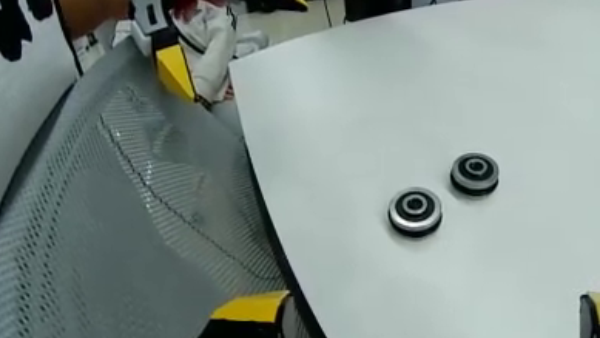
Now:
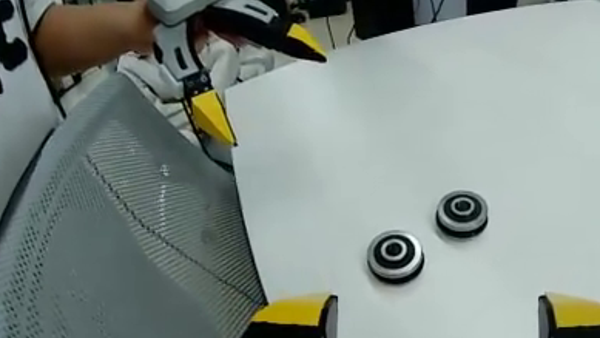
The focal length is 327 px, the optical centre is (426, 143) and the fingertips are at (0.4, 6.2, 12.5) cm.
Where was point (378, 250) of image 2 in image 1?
[400, 204]
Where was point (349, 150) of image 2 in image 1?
[360, 116]
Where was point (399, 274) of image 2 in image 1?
[418, 227]
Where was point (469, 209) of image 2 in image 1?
[482, 169]
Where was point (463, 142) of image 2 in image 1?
[470, 112]
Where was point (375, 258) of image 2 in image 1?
[396, 211]
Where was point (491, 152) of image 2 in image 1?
[497, 121]
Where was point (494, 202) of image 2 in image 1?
[503, 165]
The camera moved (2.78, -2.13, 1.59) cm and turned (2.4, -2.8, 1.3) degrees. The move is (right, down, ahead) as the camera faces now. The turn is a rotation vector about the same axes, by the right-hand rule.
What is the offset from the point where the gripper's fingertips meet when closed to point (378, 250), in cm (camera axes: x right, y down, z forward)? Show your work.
Match in image 1: (400, 204)
Lens distortion: small
With the camera's turn undone = (400, 204) rotated by (-2.4, 2.8, -1.3) degrees = (417, 219)
Disparity in x = 417 - 378 = 39 px
Pixels from centre = 417 - 426 = -9 px
Depth = (focal length * move right - pixels from centre * move ahead) / disparity = (327 * 2.78 - (-9) * 1.59) / 39 = (909.06 - (-14.31)) / 39 = 923.37 / 39 = 23.7 cm
Right of the camera ~ -3.6 cm
Down from the camera ~ 8.1 cm
From the fingertips = (right, down, depth) - fingertips = (-3.6, 8.1, 23.7) - (0.4, 6.2, 12.5) = (-4.0, 1.9, 11.2) cm
Between the fingers? no
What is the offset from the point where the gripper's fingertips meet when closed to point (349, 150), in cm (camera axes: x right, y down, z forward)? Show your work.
Match in image 1: (360, 116)
Lens distortion: small
With the camera's turn undone = (360, 116) rotated by (-2.4, 2.8, -1.3) degrees = (376, 131)
Disparity in x = 376 - 349 = 27 px
Pixels from centre = 376 - 426 = -50 px
Depth = (focal length * move right - pixels from centre * move ahead) / disparity = (327 * 2.78 - (-50) * 1.59) / 27 = (909.06 - (-79.5)) / 27 = 988.56 / 27 = 36.6 cm
Right of the camera ~ -8.8 cm
Down from the camera ~ 0.7 cm
From the fingertips = (right, down, depth) - fingertips = (-8.8, 0.7, 36.6) - (0.4, 6.2, 12.5) = (-9.2, -5.5, 24.1) cm
Between the fingers? no
